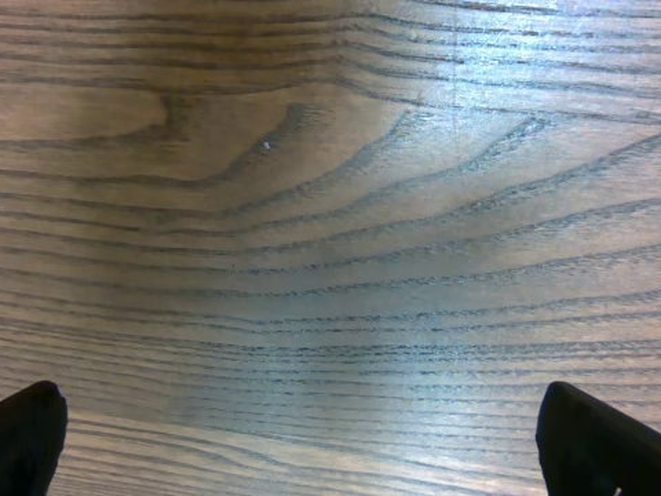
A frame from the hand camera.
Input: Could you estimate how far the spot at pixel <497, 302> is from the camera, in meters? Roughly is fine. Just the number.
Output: 0.14
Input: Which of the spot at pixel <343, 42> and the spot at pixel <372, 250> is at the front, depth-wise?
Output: spot at pixel <343, 42>
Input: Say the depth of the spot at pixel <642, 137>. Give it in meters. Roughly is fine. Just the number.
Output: 0.12
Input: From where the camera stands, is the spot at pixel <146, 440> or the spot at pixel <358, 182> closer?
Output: spot at pixel <358, 182>
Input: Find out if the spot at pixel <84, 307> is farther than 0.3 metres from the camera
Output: no
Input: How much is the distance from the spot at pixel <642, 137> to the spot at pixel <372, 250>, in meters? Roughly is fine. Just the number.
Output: 0.07
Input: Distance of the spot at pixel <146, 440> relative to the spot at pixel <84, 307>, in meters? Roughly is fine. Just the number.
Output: 0.06
